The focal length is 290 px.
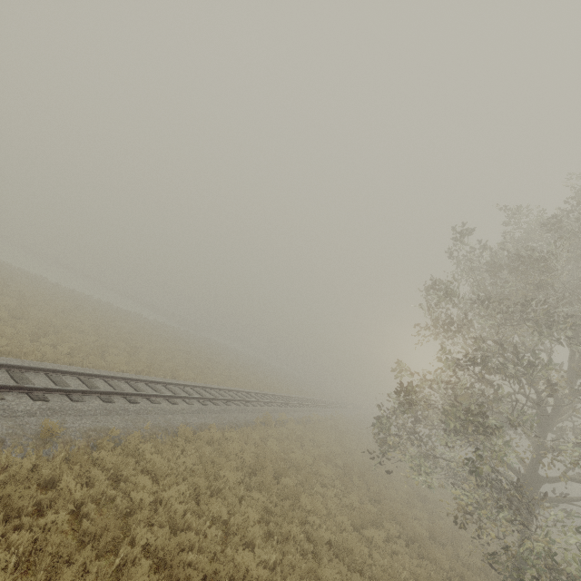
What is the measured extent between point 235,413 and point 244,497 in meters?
7.35

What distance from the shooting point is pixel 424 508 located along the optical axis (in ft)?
53.0

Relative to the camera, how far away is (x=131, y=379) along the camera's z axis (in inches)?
510

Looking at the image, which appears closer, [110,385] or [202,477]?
[202,477]

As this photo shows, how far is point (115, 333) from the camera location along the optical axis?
23.0 meters

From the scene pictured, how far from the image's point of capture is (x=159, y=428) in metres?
10.6

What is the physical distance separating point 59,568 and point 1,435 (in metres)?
3.55

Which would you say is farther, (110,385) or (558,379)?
(110,385)

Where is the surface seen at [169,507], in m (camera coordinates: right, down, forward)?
(-3.01, 5.37, 7.21)

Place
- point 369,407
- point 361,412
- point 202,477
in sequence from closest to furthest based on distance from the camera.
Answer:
point 202,477, point 361,412, point 369,407

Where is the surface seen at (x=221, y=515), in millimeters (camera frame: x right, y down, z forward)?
(-1870, 6049, 7820)

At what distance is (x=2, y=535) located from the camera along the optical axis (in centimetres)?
487

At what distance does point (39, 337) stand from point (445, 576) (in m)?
19.9

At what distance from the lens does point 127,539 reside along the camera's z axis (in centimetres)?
576

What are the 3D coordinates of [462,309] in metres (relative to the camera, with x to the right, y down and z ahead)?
(8.07, 0.87, 13.63)

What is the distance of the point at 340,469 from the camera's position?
15.7 m

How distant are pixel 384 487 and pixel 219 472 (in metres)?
11.4

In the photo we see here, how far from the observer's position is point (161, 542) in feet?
19.7

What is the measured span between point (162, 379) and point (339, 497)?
35.5ft

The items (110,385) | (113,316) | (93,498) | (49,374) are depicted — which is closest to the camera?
(93,498)

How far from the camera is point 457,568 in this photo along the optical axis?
10.4m

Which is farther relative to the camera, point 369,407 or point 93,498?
point 369,407
